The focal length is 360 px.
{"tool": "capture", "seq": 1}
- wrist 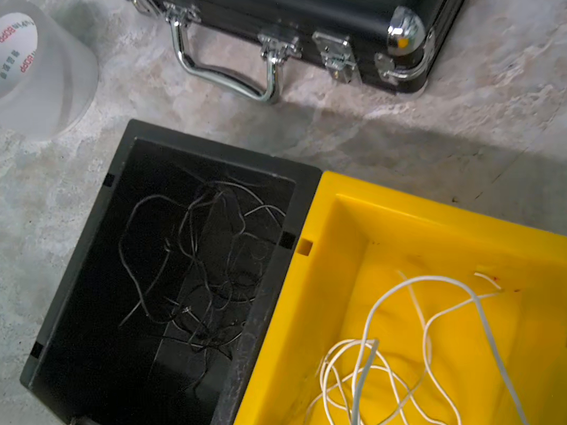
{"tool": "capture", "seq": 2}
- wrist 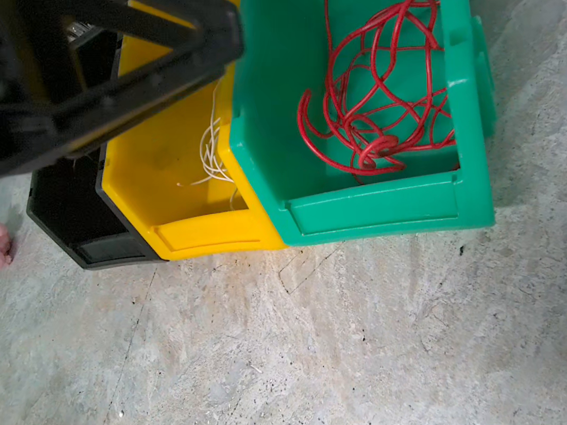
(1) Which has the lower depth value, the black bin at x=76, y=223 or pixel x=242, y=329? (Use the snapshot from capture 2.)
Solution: pixel x=242, y=329
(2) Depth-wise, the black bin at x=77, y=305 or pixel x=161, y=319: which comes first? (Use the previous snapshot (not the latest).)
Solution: the black bin at x=77, y=305
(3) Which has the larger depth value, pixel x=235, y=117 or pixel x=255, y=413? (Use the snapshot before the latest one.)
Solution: pixel x=235, y=117
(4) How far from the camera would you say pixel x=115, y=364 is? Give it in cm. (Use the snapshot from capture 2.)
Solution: approximately 37 cm
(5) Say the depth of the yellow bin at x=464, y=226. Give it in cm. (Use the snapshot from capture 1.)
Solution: approximately 13 cm
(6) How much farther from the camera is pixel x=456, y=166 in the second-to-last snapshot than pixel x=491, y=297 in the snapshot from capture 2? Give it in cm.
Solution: 5 cm
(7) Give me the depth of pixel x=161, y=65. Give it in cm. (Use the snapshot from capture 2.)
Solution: approximately 12 cm
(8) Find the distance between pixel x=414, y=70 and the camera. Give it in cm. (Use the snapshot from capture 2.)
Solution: approximately 22 cm
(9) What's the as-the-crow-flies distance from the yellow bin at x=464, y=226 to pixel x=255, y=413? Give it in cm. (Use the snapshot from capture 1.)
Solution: approximately 11 cm
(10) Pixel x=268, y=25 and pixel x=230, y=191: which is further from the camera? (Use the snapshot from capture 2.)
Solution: pixel x=230, y=191
